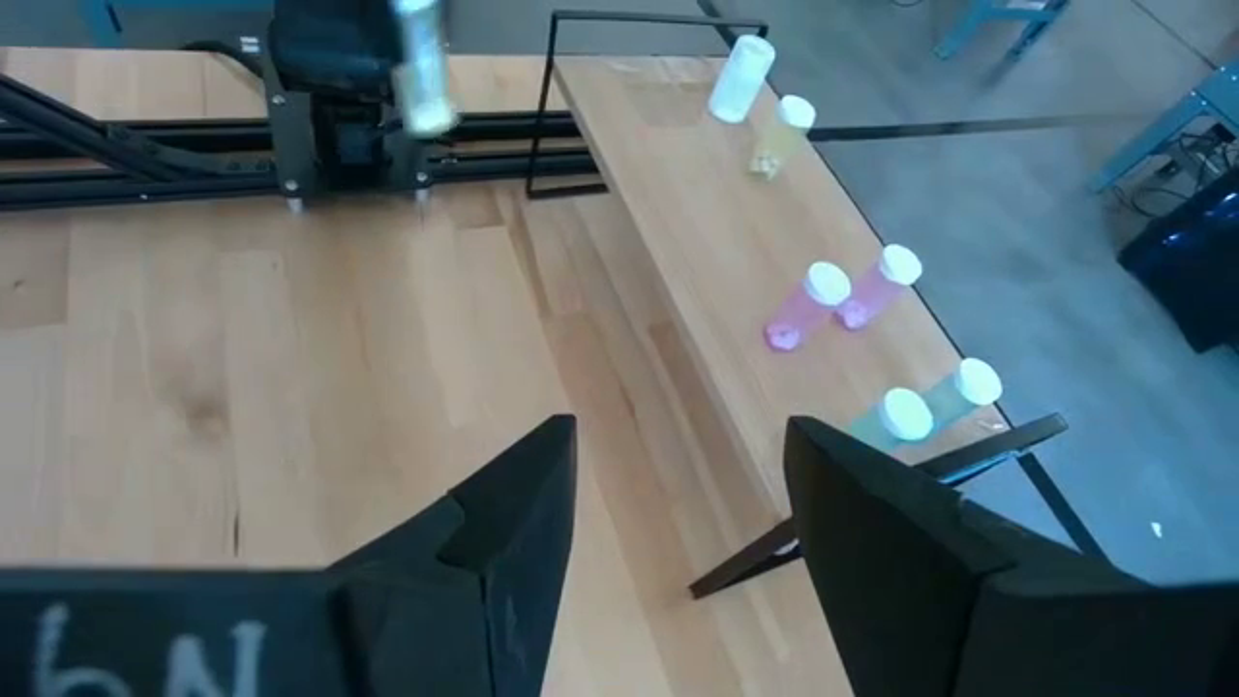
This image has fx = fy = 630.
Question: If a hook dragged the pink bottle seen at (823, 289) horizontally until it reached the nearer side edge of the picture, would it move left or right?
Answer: Right.

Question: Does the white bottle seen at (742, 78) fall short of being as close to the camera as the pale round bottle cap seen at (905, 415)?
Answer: Yes.

